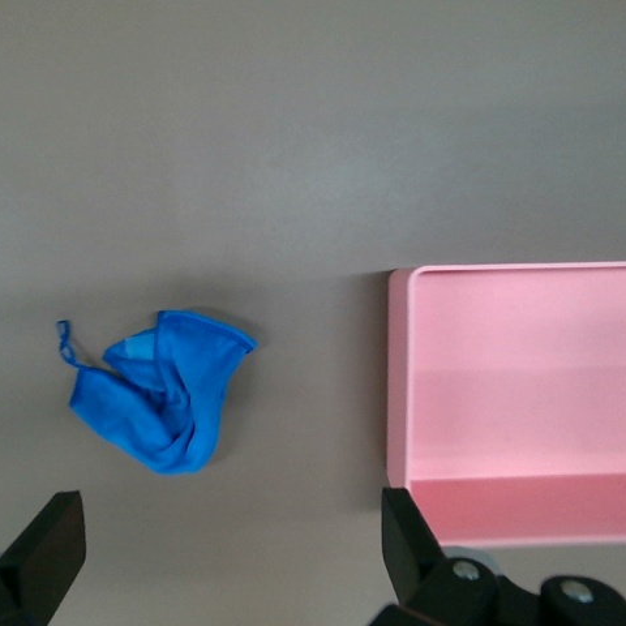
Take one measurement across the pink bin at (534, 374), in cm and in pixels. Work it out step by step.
Physical size: about 25.6 cm
Edge pixels: (534, 265), (534, 543)
Size in the image = 543 - 265 = 278 px
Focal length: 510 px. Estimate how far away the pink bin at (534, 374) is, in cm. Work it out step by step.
Distance from the camera = focal length * physical size / size in the image = 510 * 25.6 / 278 = 47.0 cm
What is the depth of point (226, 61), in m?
0.454
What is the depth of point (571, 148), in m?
0.469
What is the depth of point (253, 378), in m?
0.510
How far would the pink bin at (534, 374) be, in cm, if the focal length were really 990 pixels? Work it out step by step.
Distance from the camera = focal length * physical size / size in the image = 990 * 25.6 / 278 = 91.2 cm
